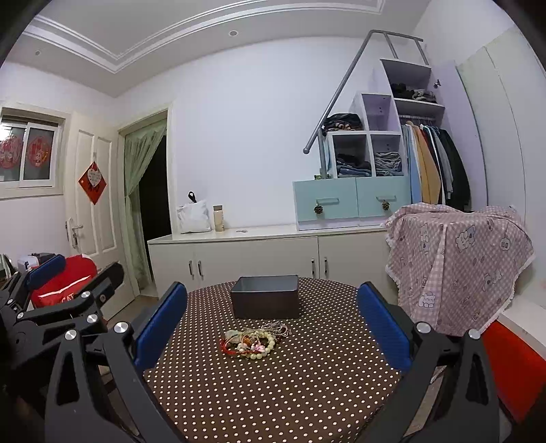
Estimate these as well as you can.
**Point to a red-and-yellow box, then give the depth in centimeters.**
Not in frame

